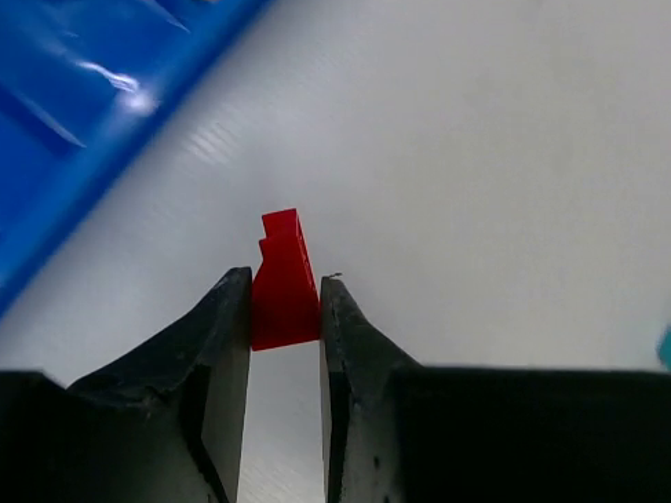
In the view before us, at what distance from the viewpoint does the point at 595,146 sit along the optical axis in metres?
0.31

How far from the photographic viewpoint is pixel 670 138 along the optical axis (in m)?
0.32

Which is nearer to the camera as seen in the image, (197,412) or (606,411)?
(606,411)

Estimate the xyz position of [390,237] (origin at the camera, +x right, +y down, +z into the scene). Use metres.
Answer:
(0.030, -0.008, 0.297)

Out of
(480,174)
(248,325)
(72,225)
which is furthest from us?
(480,174)

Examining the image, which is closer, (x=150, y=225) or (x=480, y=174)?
(x=150, y=225)

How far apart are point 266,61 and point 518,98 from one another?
0.458ft

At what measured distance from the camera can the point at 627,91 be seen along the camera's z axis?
1.019 feet

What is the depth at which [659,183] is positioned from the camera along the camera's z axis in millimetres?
322

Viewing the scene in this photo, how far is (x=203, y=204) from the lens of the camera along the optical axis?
27.7cm

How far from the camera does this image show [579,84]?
30.5 cm

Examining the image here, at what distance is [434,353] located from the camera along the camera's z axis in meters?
0.31

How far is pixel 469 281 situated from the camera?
30.9 cm

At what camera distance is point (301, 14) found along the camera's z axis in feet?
0.89

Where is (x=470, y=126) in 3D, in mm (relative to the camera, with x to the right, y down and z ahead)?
(73, -69, 296)

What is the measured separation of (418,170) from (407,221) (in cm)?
2.8

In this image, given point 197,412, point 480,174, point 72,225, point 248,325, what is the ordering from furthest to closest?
1. point 480,174
2. point 72,225
3. point 248,325
4. point 197,412

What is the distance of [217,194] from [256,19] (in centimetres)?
9.2

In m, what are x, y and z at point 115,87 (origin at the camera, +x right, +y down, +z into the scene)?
(-0.108, -0.080, 0.256)

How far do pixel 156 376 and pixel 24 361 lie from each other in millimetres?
241

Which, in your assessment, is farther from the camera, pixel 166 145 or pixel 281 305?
pixel 166 145

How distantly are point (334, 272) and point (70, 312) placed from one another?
0.455 feet
